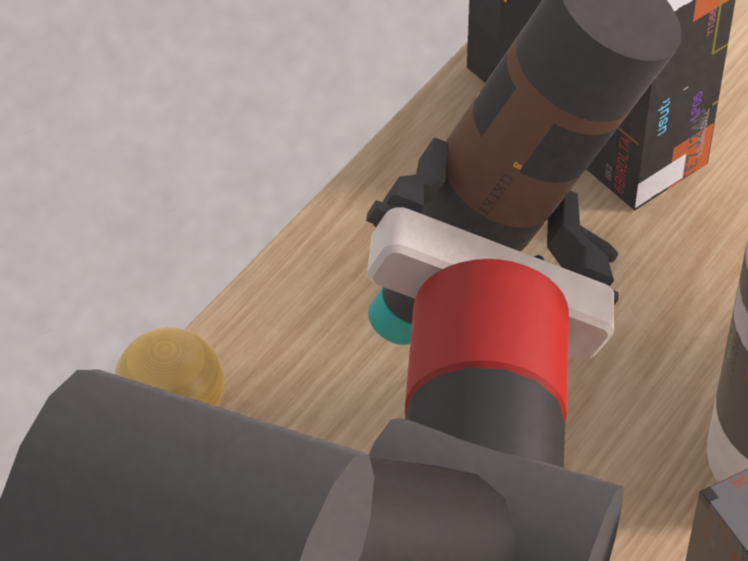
Tell which is farther away: point <735, 18> or the bottle at <541, 123>. point <735, 18>
farther from camera: point <538, 393> or point <596, 393>? point <596, 393>
Could you tell me how far apart point <666, 68> and the bottle at <541, 123> really are, in inches? 8.4 inches
